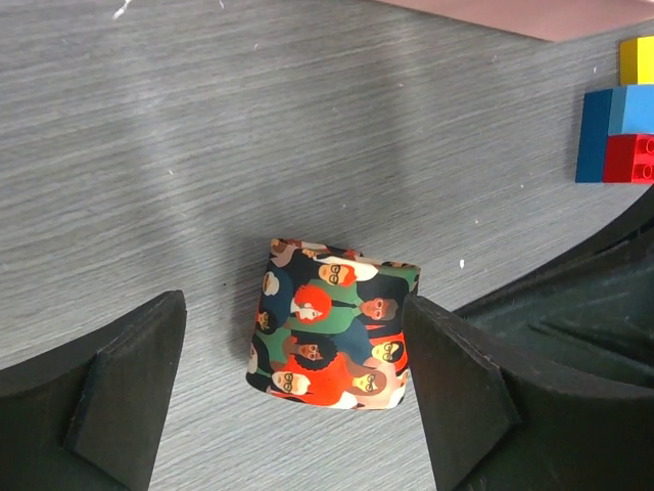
Distance the end effector must still advance to draw level with the red block?
148 millimeters

Tell me the sideways distance I'd have to cover to line up with the red block.
228 millimeters right

How far is it, along the gripper's heading, from the fingertips to the pink divided tray seen at (547, 19)?
176 millimeters

Is the pink divided tray seen at (547, 19) to the gripper's left or to its right?
right

